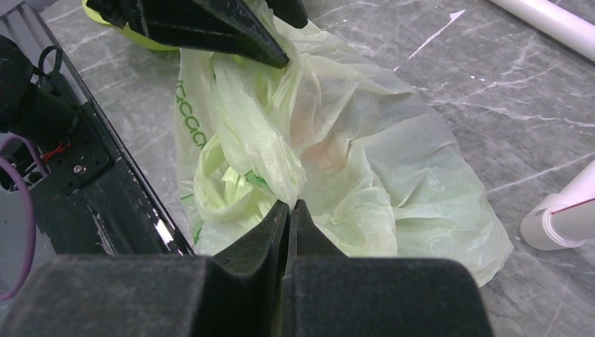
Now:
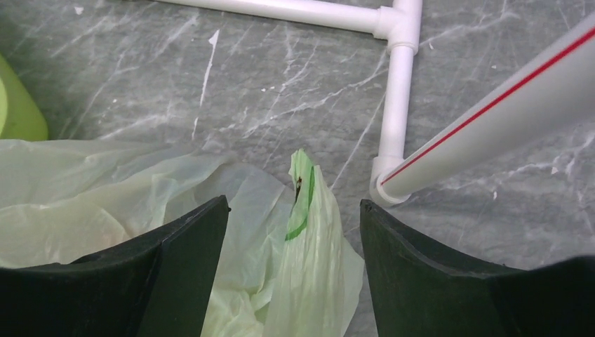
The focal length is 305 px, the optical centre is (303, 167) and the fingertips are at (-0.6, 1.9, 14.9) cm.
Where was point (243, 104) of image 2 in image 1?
[445, 78]
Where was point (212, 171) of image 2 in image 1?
[402, 92]
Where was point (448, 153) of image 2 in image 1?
out of view
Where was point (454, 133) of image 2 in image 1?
out of view
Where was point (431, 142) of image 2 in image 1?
out of view
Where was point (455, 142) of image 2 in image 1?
out of view
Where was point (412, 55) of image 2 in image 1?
out of view
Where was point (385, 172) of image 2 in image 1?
[560, 206]
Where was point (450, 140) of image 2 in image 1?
out of view
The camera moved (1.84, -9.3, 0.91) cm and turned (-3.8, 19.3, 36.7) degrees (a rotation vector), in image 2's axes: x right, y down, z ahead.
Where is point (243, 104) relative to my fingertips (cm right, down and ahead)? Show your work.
Match in image 1: (445, 78)
Lens distortion: small
With the camera's turn undone = (445, 78) rotated by (3.8, -19.3, -36.7) degrees = (259, 28)
Disparity in y = 28 - 104 = -76 px
Pixels from centre = 28 - 167 = -139 px
Depth = (focal length * move down - pixels from centre * move ahead) / disparity = (305 * (-9.3) - (-139) * 0.91) / (-76) = (-2836.5 - (-126.49)) / (-76) = -2710.01 / (-76) = 35.7 cm
Right of the camera = (x - centre x) * depth / focal length = (243 - 303) * 35.7 / 305 = -7.0 cm
Down from the camera = (y - centre y) * depth / focal length = (104 - 167) * 35.7 / 305 = -7.4 cm
Offset = (right, down, depth) - fingertips = (-7.0, -7.4, 35.7) - (-0.6, 1.9, 14.9) = (-6.4, -9.3, 20.8) cm
Between the fingers? no
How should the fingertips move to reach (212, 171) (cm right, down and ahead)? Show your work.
Match in image 1: (402, 92)
Lens distortion: small
With the camera's turn undone = (402, 92) rotated by (3.8, -19.3, -36.7) degrees = (234, 60)
Disparity in y = 60 - 171 = -111 px
Pixels from centre = 60 - 167 = -107 px
Depth = (focal length * move down - pixels from centre * move ahead) / disparity = (305 * (-9.3) - (-107) * 0.91) / (-111) = (-2836.5 - (-97.37)) / (-111) = -2739.13 / (-111) = 24.7 cm
Right of the camera = (x - centre x) * depth / focal length = (212 - 303) * 24.7 / 305 = -7.4 cm
Down from the camera = (y - centre y) * depth / focal length = (171 - 167) * 24.7 / 305 = 0.3 cm
Offset = (right, down, depth) - fingertips = (-7.4, 0.3, 24.7) - (-0.6, 1.9, 14.9) = (-6.8, -1.6, 9.8) cm
Between the fingers? no
